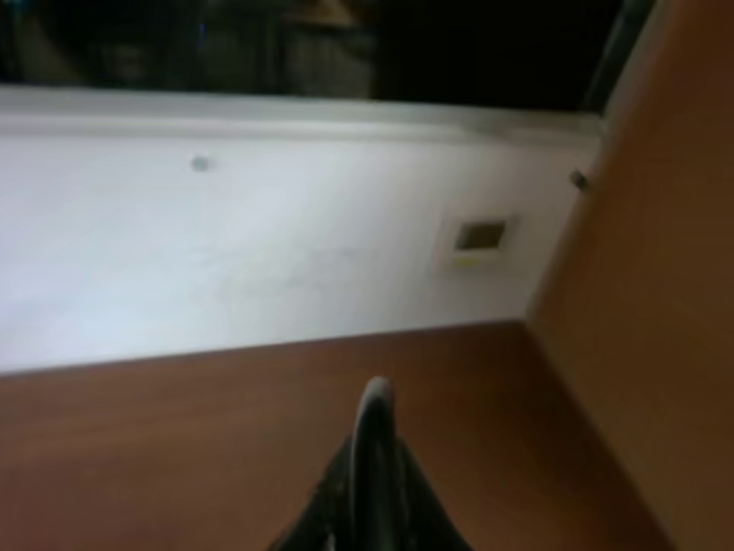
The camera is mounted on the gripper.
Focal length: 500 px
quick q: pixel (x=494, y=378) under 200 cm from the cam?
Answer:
Yes
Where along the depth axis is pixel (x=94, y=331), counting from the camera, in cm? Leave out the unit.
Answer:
71.1
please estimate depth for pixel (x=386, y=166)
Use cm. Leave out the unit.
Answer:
65.5
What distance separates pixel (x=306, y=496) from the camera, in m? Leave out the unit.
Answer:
0.641
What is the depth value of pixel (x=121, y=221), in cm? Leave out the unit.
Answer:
61.0
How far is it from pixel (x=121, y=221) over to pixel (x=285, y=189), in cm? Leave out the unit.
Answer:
20.3
